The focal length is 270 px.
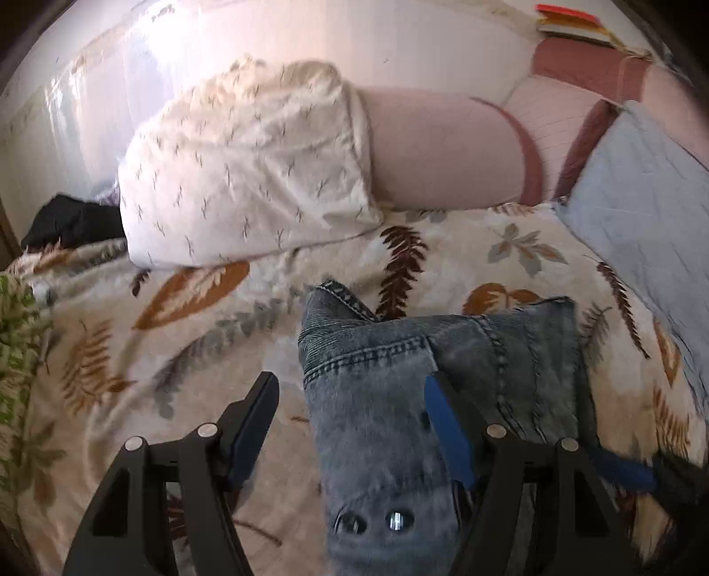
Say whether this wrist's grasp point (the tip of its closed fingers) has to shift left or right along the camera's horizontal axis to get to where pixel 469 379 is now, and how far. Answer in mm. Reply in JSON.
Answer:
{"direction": "right", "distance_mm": 74}

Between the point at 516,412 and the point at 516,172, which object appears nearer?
the point at 516,412

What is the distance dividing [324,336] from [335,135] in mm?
302

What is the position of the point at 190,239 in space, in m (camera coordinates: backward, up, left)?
(-0.294, 0.081, 0.201)

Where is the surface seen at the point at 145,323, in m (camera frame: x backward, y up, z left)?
(-0.257, -0.022, 0.244)

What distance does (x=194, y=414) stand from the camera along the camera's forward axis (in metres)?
0.193

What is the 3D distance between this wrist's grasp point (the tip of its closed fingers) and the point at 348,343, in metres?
0.045

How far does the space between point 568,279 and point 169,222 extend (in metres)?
0.558

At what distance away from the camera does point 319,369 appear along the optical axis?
0.169 metres

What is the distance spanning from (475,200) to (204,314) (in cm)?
48.1

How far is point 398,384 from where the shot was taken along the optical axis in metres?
0.151

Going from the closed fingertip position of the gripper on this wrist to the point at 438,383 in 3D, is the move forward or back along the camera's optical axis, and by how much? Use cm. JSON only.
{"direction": "back", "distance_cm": 3.0}

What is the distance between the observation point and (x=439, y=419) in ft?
0.300

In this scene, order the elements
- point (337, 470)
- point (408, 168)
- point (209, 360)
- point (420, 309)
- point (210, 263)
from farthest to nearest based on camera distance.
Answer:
point (408, 168)
point (210, 263)
point (420, 309)
point (209, 360)
point (337, 470)

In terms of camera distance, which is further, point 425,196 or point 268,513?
point 425,196

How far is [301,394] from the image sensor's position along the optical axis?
0.699ft

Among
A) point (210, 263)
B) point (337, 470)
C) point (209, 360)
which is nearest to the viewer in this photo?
point (337, 470)

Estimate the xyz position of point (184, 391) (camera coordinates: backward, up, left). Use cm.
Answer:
(-20.7, -7.9, 15.1)

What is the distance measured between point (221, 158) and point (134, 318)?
0.741 ft

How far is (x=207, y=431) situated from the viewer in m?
0.069

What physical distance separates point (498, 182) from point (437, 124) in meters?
0.166

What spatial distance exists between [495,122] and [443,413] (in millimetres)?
586

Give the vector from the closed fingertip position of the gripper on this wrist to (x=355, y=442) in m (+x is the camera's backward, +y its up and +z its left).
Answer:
(-0.003, -0.040, -0.003)

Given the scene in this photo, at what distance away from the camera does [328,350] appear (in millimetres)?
175

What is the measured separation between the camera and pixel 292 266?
32.5 centimetres

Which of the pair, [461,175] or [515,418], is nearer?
[515,418]

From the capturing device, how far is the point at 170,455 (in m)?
0.060
